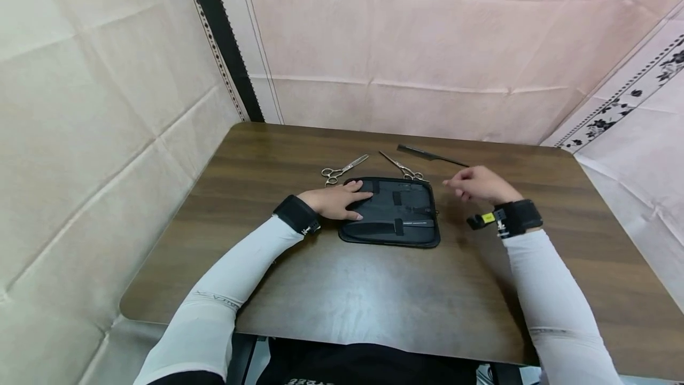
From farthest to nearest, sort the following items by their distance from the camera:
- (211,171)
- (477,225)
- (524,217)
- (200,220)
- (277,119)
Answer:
1. (277,119)
2. (211,171)
3. (200,220)
4. (477,225)
5. (524,217)

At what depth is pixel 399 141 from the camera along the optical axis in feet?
2.473

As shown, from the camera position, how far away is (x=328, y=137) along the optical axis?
76.5 centimetres

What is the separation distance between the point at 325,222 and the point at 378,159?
0.262 metres

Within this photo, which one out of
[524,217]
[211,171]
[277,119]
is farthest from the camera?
[277,119]

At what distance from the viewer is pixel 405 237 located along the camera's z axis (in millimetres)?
529

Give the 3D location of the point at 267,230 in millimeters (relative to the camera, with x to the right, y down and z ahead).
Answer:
(-131, 71, 433)

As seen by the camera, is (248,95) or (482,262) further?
(248,95)

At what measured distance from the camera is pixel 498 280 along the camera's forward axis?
484 millimetres

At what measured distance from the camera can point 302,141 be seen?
0.743 meters

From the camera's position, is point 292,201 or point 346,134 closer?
point 292,201

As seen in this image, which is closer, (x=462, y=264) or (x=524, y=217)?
(x=524, y=217)

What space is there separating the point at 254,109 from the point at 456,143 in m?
0.606

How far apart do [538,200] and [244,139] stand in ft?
2.607

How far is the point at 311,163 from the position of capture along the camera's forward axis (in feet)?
2.201

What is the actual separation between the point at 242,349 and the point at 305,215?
0.309 m

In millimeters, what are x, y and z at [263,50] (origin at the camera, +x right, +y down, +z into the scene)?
(-186, -364, 585)

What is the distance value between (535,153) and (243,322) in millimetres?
878

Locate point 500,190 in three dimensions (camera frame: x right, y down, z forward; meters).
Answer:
(0.275, -0.005, 0.444)

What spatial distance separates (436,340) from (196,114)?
721mm

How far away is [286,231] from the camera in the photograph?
1.439ft

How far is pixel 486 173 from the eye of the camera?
480 millimetres

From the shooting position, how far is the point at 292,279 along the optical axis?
0.474 metres
